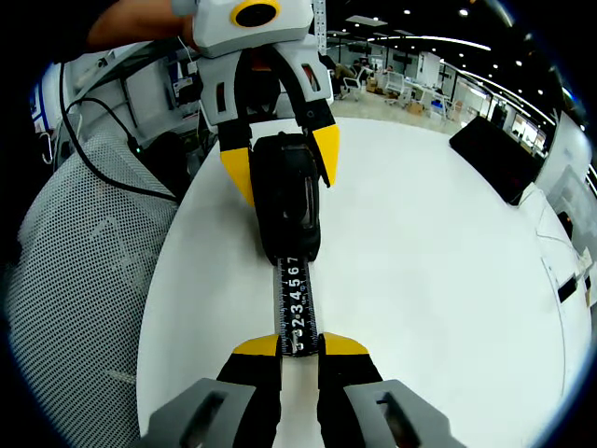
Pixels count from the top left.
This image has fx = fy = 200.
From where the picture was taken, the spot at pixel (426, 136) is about 337 millimeters away.
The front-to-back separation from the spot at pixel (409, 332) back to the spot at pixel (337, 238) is 59 millimeters.
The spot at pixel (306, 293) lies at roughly 132 millimeters from the camera.
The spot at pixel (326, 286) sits 145 millimeters from the camera.
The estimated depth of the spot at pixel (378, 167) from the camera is 253 millimeters.
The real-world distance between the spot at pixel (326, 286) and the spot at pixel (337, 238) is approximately 48 millimeters.
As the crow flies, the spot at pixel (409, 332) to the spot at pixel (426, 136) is 422 millimeters.
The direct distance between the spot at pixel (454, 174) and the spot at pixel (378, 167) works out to 151 millimeters.
